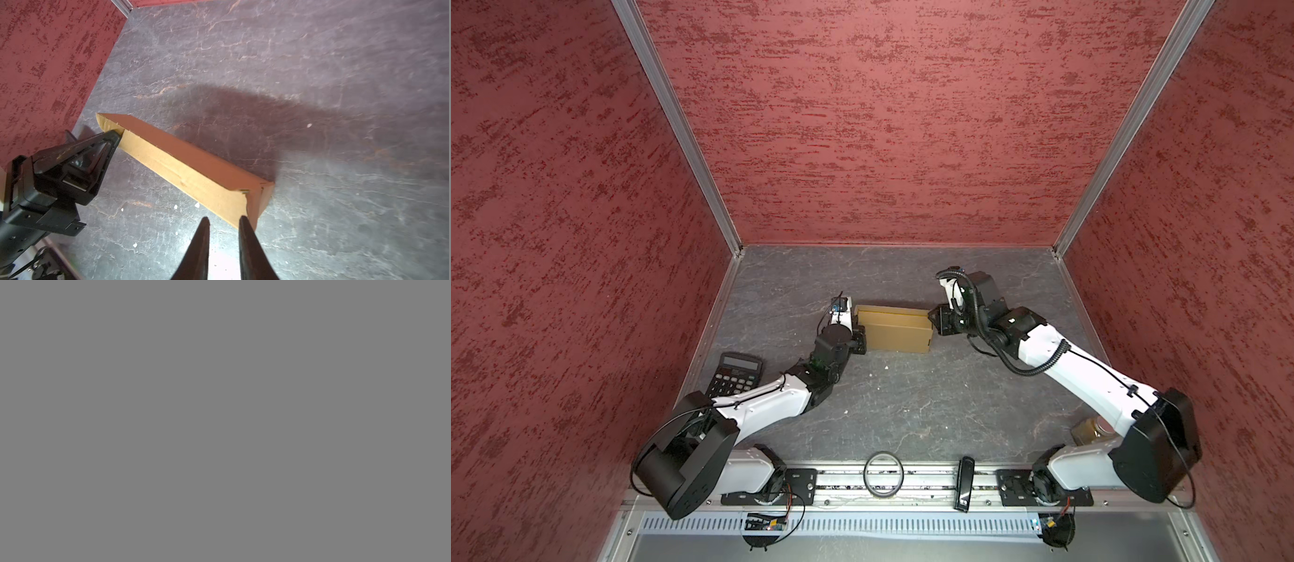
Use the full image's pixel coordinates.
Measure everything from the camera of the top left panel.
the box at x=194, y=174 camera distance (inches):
6.0
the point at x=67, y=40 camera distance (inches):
19.8
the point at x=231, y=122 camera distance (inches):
12.6
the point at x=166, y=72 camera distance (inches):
16.8
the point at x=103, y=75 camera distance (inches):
20.9
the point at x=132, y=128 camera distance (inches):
8.2
